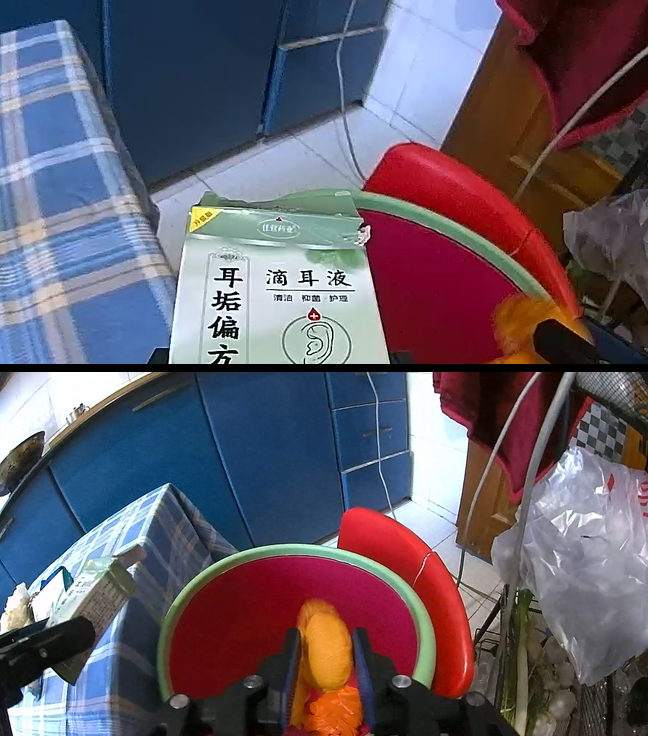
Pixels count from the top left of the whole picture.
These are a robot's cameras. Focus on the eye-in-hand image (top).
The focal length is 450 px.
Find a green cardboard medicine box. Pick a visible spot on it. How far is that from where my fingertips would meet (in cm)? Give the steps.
Where the fingertips would meet: at (286, 359), depth ≈ 13.1 cm
Green cardboard medicine box: at (283, 349), depth ≈ 11.0 cm
Ahead = object depth - fingertip depth = 11.0 - 13.1 = -2.1 cm
Right of the fingertips ≈ -0.1 cm
Down from the fingertips ≈ -0.8 cm
Distance = √(ahead² + right² + down²) = √((-2.1)² + (-0.1)² + (-0.8)²) = 2.2 cm
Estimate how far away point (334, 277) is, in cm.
12.9
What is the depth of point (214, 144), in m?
0.980
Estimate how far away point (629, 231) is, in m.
0.329
